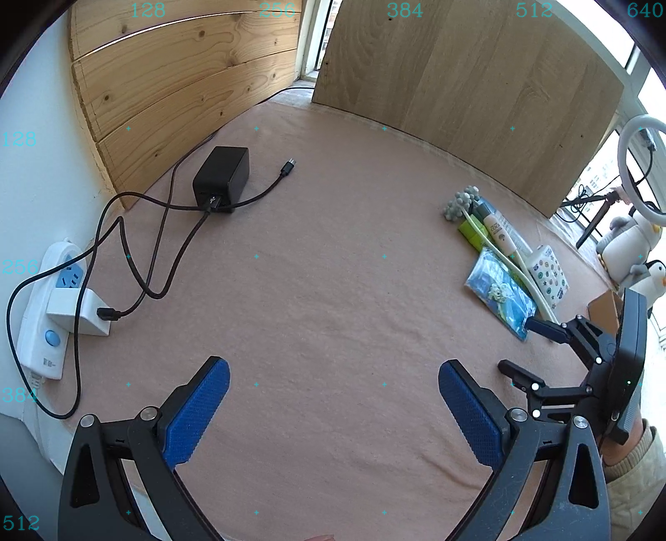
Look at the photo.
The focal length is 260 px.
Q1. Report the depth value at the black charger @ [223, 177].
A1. The black charger @ [223, 177] appears at a camera distance of 196mm.

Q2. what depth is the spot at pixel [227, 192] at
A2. From where the picture was taken, the spot at pixel [227, 192] is about 200mm away.

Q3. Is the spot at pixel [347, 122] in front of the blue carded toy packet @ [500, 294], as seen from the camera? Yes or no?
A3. No.

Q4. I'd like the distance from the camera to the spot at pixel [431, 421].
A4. From where the picture was taken, the spot at pixel [431, 421] is about 172mm away.

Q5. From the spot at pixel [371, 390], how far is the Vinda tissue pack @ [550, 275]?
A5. Measured in 3D, the distance from the spot at pixel [371, 390] to the Vinda tissue pack @ [550, 275] is 265mm.

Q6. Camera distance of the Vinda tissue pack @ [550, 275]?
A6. The z-distance from the camera to the Vinda tissue pack @ [550, 275] is 237mm.

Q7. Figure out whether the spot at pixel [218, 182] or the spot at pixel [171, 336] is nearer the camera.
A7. Between the spot at pixel [218, 182] and the spot at pixel [171, 336], the nearer to the camera turns out to be the spot at pixel [171, 336].

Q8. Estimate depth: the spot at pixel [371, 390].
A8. The picture puts the spot at pixel [371, 390] at a depth of 177mm.

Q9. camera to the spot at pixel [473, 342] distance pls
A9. By my estimate, the spot at pixel [473, 342] is 214mm from the camera.

